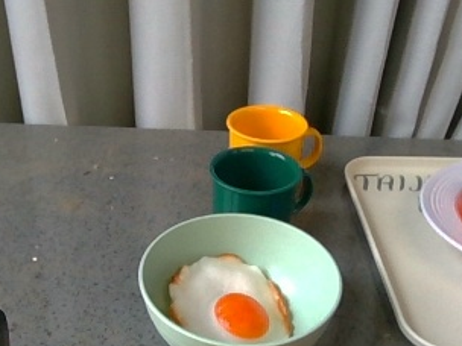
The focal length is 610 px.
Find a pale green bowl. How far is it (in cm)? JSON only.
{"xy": [300, 264], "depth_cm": 43.2}
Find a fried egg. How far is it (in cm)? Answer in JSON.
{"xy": [225, 299], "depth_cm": 41.3}
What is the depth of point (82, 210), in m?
0.56
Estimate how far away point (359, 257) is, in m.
0.50
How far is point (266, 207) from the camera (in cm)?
46.7
